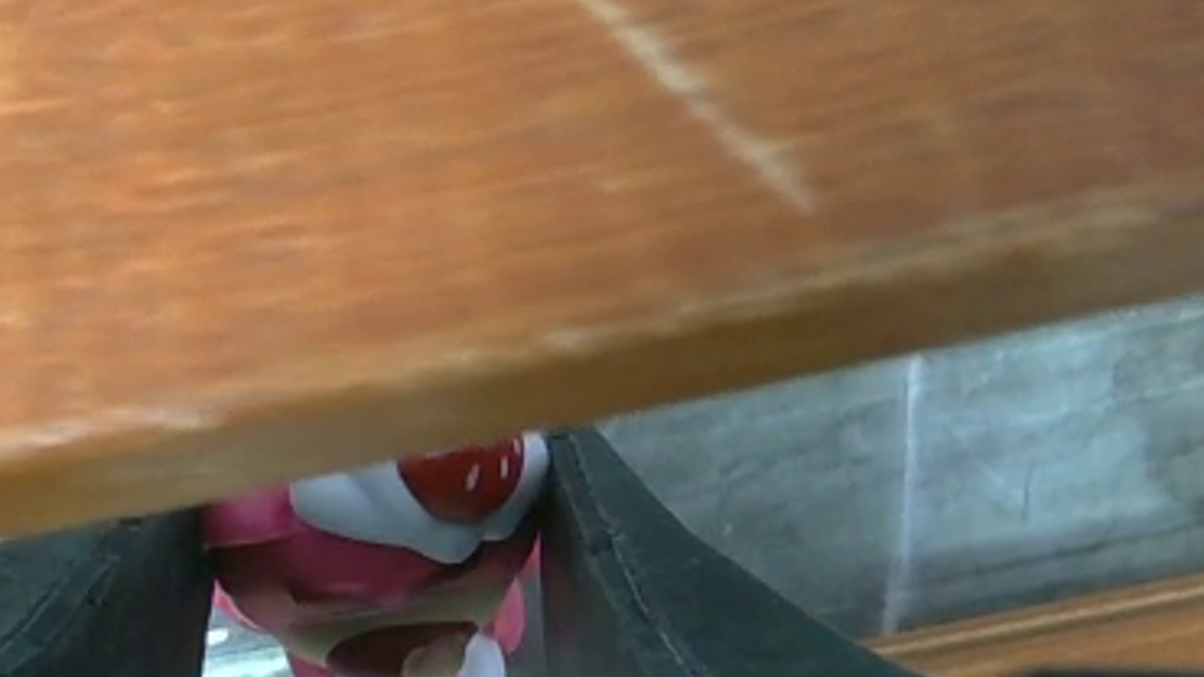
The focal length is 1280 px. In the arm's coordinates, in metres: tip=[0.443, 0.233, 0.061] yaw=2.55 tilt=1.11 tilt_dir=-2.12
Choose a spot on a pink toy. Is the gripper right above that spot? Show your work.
Pink toy: pixel (379, 574)
Where the gripper would land: (421, 482)
Gap right in the image ≈ 0.004 m
Gap up in the image ≈ -0.015 m
Image right, in the arm's axes = (cos(yaw), sin(yaw)) = (cos(2.55), sin(2.55)) = (-0.830, 0.558)
Image up, in the arm's axes = (-sin(yaw), cos(yaw)) = (-0.558, -0.830)
Move = gap right * image right + gap up * image up = 0.004 * (-0.830, 0.558) + (-0.015) * (-0.558, -0.830) = (0.005, 0.015) m
Goal = tip + move = (0.443, 0.233) + (0.005, 0.015) = (0.448, 0.248) m
Length of the move = sqrt(0.005^2 + 0.015^2) = 0.016 m
Lined up (within 0.02 m)? 0.016 < 0.02, so yes
